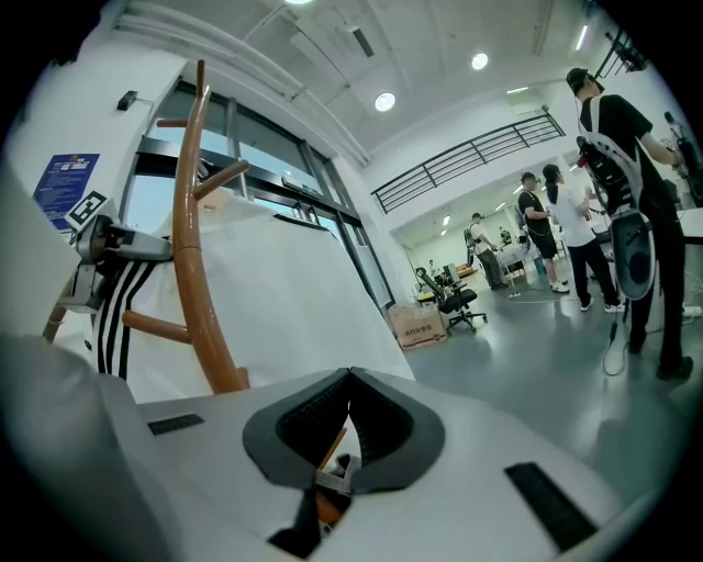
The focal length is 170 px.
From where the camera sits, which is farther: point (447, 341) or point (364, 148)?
point (364, 148)

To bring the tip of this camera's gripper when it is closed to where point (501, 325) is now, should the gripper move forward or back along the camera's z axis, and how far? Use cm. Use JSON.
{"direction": "forward", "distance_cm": 171.0}

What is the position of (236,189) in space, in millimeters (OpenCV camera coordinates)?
(-1028, -842, 1183)

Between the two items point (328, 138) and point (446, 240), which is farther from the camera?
point (446, 240)

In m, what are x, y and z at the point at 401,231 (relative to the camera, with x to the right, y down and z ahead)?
(1.377, -1.479, 4.427)

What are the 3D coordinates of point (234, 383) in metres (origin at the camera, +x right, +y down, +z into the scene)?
(-0.116, 0.099, 0.129)

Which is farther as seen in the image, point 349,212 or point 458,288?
point 349,212

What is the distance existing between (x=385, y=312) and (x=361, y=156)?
4323mm

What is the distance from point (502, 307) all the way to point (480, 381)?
1.910 meters

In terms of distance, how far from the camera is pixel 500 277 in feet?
10.316

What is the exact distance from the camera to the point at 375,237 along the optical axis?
3.430 metres

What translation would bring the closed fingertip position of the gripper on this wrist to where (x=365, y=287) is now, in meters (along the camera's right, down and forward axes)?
(0.208, -0.001, 2.460)

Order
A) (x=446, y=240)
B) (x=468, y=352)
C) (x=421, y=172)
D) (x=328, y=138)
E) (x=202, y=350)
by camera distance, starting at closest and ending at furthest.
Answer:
(x=202, y=350)
(x=468, y=352)
(x=328, y=138)
(x=421, y=172)
(x=446, y=240)

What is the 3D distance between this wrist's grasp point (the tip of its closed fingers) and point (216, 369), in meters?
0.129

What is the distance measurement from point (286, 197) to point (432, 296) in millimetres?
3053

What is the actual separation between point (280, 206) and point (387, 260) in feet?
7.680

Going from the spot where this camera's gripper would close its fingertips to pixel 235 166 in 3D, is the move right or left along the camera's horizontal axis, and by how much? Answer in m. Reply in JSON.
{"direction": "left", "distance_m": 0.159}

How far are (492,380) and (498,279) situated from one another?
3.230 meters

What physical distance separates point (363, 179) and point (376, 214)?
154.5 cm

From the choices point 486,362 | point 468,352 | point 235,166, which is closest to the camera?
point 235,166

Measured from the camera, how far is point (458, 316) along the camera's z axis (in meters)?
2.441

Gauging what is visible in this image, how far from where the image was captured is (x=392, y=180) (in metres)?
4.038

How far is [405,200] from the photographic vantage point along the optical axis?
13.491 feet

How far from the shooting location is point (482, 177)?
10.215 feet

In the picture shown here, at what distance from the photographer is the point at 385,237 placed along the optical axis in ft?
11.763

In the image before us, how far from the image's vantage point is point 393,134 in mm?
3666

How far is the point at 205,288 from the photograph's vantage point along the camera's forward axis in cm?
14.0
